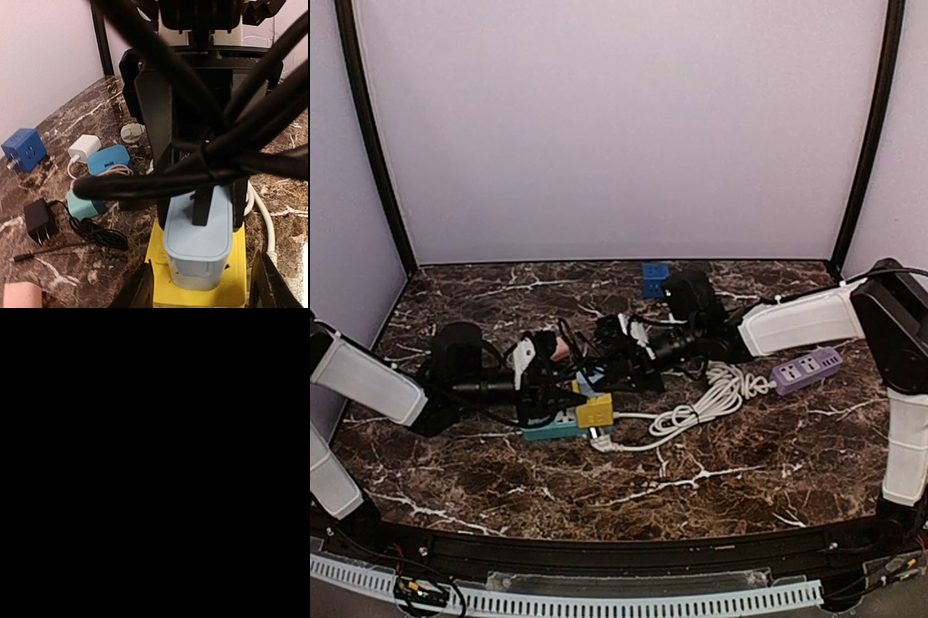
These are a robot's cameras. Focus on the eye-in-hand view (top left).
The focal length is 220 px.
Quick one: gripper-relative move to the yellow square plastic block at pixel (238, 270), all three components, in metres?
right by 0.03 metres / down by 0.01 metres / forward by 0.01 metres
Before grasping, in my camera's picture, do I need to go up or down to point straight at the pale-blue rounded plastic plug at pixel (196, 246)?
up
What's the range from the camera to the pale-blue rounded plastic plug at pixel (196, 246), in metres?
about 0.08 metres
